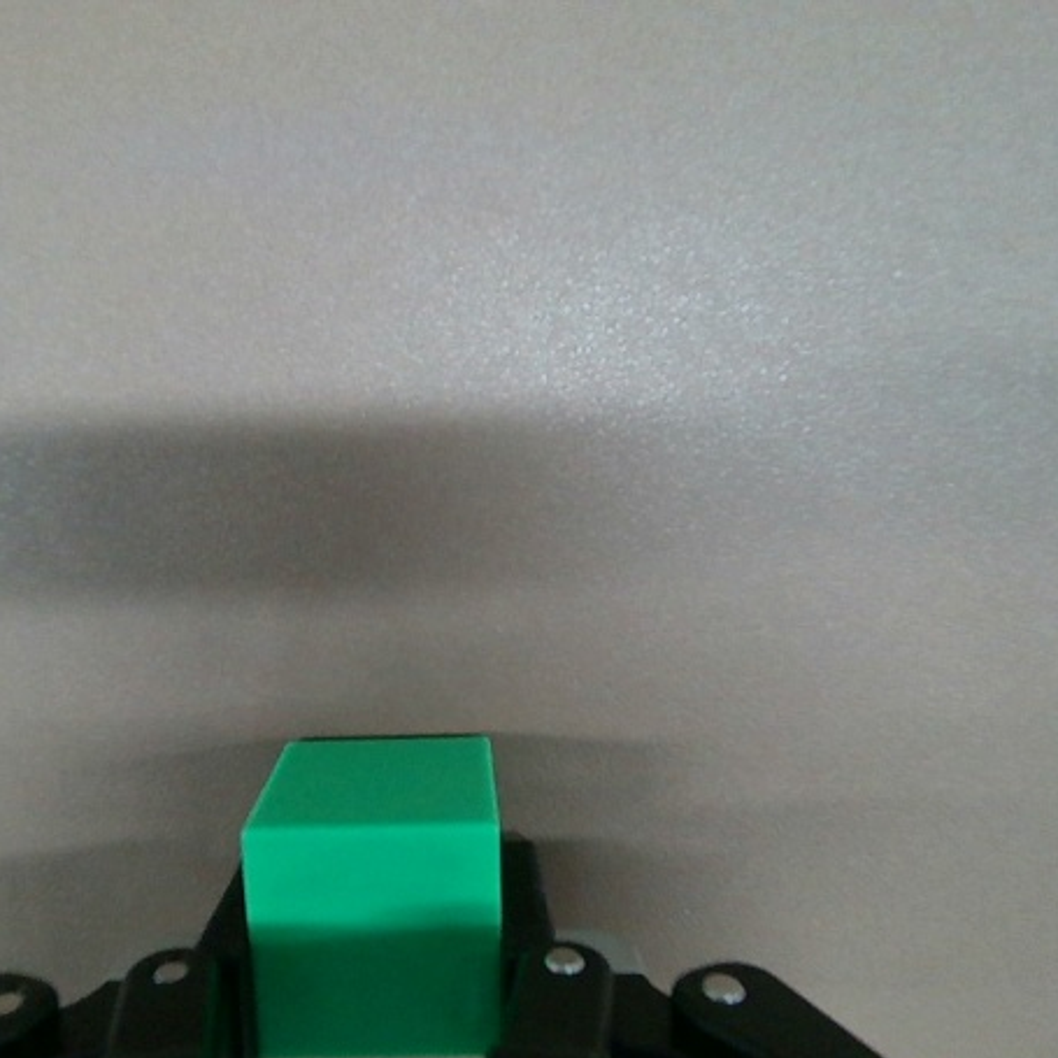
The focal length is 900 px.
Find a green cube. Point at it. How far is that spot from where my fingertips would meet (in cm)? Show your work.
Where the fingertips would meet: at (390, 889), depth ≈ 16.4 cm
Green cube: at (368, 835), depth ≈ 12.4 cm
Ahead = object depth − fingertip depth = 12.4 − 16.4 = -4.0 cm
Right of the fingertips ≈ 0.0 cm
Down from the fingertips ≈ -2.2 cm
Distance = √(ahead² + right² + down²) = √((-4.0)² + 0.0² + (-2.2)²) = 4.6 cm
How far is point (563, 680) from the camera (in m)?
0.16
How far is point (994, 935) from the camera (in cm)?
16.2
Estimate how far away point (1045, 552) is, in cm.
15.1
